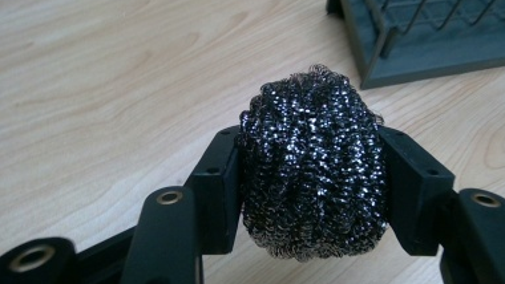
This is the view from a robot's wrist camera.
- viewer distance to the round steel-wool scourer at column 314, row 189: 7.9 cm
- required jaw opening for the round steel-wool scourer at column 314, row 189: 4.1 cm
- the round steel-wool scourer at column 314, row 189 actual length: 5.9 cm
